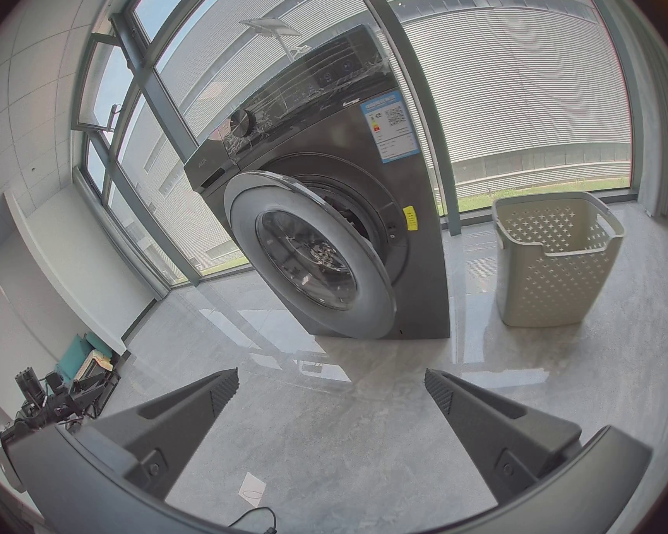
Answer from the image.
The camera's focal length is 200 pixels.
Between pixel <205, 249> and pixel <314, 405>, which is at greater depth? pixel <205, 249>
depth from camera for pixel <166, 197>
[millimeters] 1625 millimetres
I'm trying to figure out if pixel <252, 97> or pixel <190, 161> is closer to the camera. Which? pixel <252, 97>
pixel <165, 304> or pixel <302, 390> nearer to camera pixel <302, 390>
